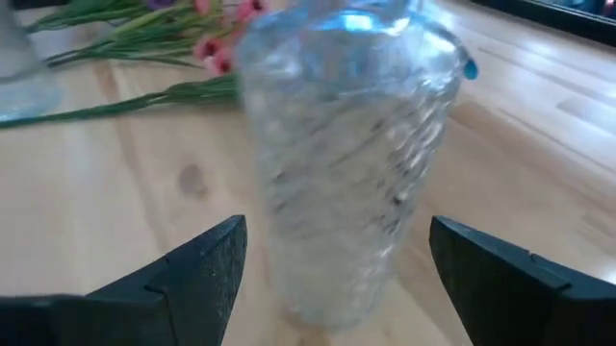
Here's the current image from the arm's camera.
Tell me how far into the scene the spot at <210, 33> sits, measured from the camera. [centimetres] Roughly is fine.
about 33 centimetres
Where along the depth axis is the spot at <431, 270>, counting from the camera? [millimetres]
about 159 millimetres
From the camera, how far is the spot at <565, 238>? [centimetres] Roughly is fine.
about 17 centimetres
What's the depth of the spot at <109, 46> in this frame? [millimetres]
about 323 millimetres
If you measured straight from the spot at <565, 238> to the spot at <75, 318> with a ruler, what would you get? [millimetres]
about 218 millimetres
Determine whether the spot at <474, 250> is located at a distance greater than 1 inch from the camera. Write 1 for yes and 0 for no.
1
